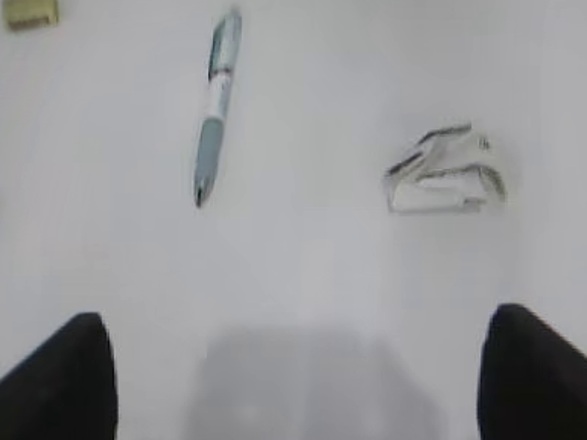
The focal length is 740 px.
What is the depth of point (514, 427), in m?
0.105
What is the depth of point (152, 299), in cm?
36.0
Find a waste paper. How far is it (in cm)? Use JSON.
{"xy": [446, 171], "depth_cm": 38.4}
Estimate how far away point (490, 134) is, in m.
0.405
